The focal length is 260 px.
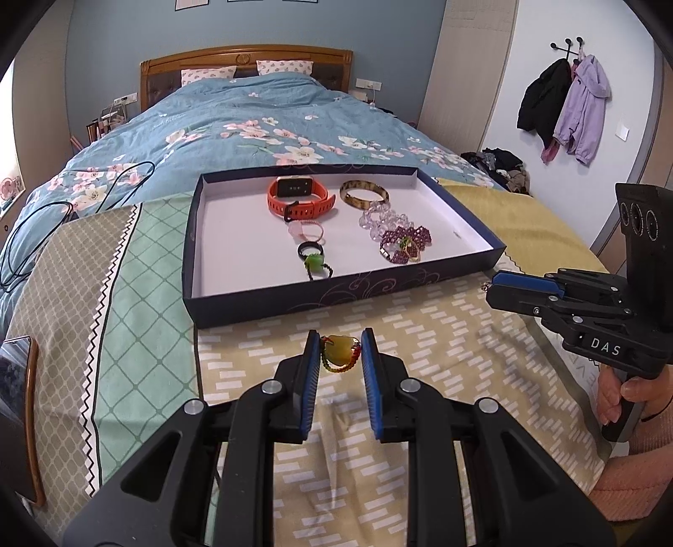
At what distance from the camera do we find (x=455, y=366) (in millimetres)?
165

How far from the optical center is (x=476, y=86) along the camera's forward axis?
1504mm

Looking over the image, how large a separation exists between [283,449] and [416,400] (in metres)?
0.088

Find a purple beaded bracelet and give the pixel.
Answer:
(404, 244)

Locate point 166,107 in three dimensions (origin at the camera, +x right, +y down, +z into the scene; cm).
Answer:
(-99.6, -94.3, 101.9)

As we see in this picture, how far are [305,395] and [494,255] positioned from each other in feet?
0.787

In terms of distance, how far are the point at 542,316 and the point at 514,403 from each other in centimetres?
7.4

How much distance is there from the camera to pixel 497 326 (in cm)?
19.6

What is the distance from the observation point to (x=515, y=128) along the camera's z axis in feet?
4.335

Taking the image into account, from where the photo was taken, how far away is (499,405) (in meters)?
0.062

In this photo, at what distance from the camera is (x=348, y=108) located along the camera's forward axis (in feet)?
4.122

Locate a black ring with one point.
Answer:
(310, 250)

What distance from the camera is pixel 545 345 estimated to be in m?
0.185

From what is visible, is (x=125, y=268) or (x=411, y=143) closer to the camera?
(x=125, y=268)

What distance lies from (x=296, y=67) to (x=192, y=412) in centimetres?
213.2

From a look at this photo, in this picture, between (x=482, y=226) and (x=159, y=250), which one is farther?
(x=482, y=226)

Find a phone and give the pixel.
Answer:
(19, 404)

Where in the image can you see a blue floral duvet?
(252, 126)

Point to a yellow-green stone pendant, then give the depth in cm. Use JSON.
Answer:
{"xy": [338, 353], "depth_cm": 11.8}

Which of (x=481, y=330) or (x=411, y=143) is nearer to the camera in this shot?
(x=481, y=330)

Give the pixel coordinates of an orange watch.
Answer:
(300,196)

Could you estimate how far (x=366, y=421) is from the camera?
0.433 ft

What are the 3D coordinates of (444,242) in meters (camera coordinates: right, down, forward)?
(0.119, -0.033, 0.274)
